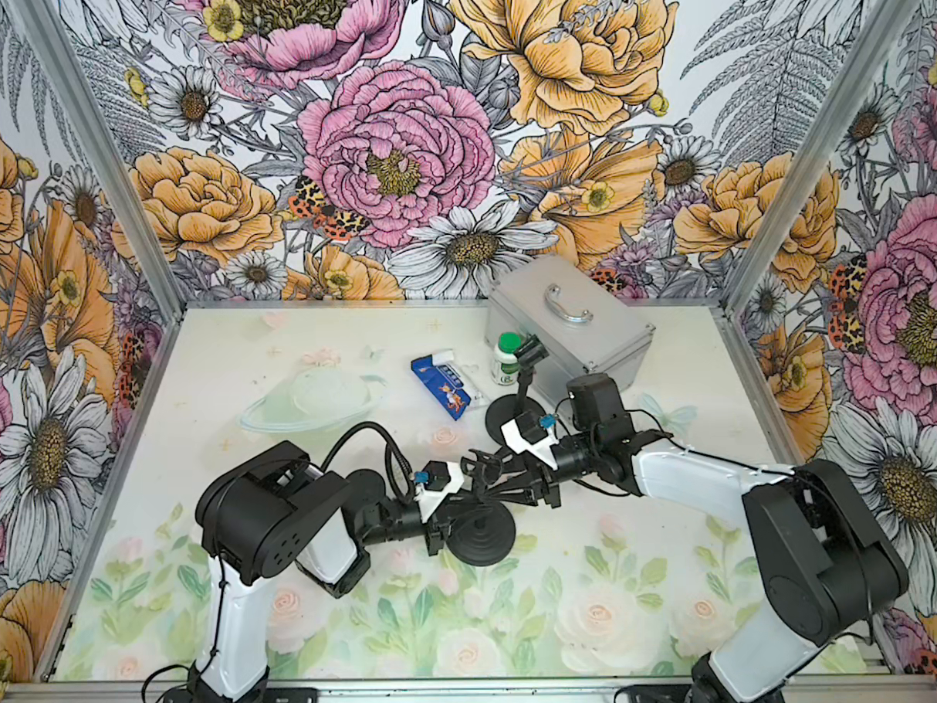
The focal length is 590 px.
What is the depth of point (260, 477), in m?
0.573
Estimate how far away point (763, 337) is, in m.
1.181
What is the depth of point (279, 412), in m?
1.078
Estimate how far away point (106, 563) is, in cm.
89.0
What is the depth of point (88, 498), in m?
0.970
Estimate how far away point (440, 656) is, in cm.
80.5
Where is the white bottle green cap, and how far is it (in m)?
(504, 370), 1.072 m
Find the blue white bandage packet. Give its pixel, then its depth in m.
(439, 371), 1.079 m
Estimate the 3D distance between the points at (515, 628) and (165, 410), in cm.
72.5
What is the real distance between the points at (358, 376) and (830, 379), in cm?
81.8
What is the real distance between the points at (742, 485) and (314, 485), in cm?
40.1
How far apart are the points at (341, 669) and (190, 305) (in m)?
0.816
